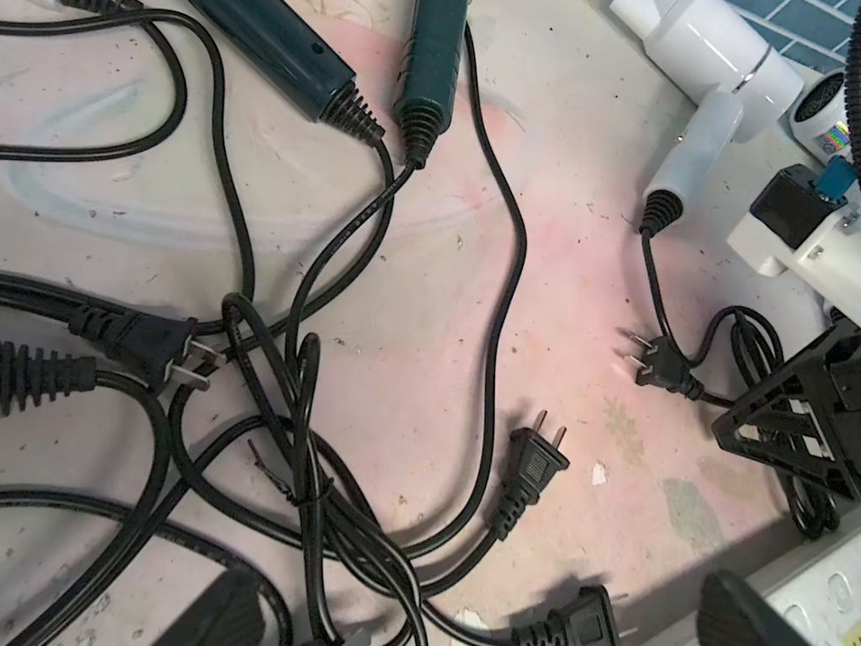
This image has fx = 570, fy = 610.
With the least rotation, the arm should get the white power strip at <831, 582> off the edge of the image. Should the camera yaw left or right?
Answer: left
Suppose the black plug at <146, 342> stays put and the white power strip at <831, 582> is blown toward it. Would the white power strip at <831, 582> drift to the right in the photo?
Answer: no
